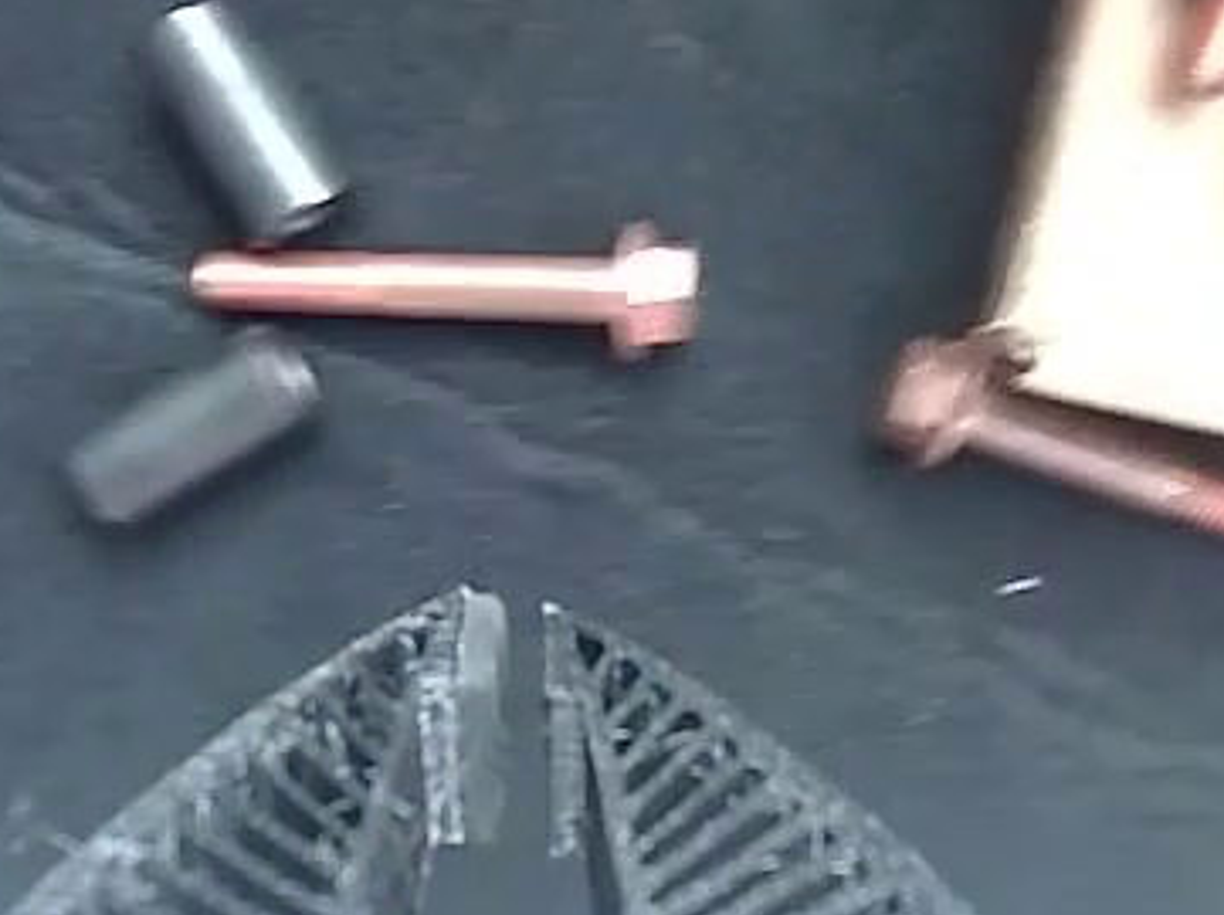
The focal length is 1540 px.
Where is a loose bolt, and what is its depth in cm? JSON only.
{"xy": [445, 282], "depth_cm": 23.4}
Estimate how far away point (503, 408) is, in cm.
24.8
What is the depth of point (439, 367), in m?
0.247
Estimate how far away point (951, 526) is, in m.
0.244
